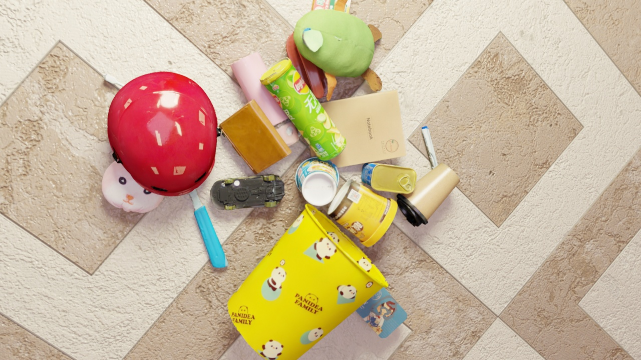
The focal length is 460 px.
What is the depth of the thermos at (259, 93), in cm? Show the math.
Edge pixels: (242, 57), (290, 145)
Actual span parallel to the image plane ≈ 20.8 cm
Span in pixels = √((290 - 242)² + (145 - 57)²) = 100 px
Distance = focal length · actual span / span in pixels = 460 · 20.8 / 100 = 95.7 cm
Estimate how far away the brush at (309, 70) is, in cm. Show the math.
Edge pixels: (286, 40), (327, 94)
Actual span parallel to the image plane ≈ 13.9 cm
Span in pixels = √((327 - 286)² + (94 - 40)²) = 68 px
Distance = focal length · actual span / span in pixels = 460 · 13.9 / 68 = 94.0 cm
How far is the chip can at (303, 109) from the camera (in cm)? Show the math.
Edge pixels: (273, 66), (336, 157)
Actual span parallel to the image plane ≈ 22.4 cm
Span in pixels = √((336 - 273)² + (157 - 66)²) = 111 px
Distance = focal length · actual span / span in pixels = 460 · 22.4 / 111 = 92.8 cm
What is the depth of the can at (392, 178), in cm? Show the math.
Edge pixels: (361, 175), (416, 181)
Actual span parallel to the image plane ≈ 12.2 cm
Span in pixels = √((416 - 361)² + (181 - 175)²) = 55 px
Distance = focal length · actual span / span in pixels = 460 · 12.2 / 55 = 102.0 cm
